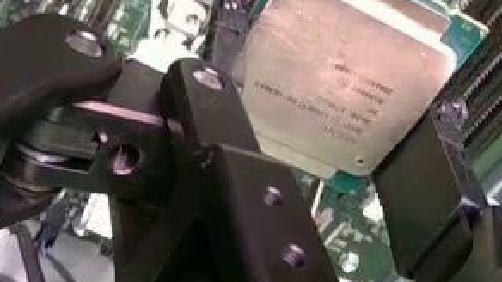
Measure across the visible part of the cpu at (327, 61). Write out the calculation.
True size ≈ 4.4 cm
Endpoints: (252, 20), (421, 113)
Size in pixels = √((421 − 252)² + (113 − 20)²) = 193 px
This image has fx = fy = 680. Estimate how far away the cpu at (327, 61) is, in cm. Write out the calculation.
Distance from the camera = focal length × true size ÷ size in pixels = 680 × 4.4 ÷ 193 = 15.5 cm
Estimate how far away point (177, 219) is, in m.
0.095
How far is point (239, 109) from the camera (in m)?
0.112
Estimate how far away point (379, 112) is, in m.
0.154
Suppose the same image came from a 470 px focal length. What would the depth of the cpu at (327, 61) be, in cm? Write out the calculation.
Distance from the camera = focal length × true size ÷ size in pixels = 470 × 4.4 ÷ 193 = 10.7 cm
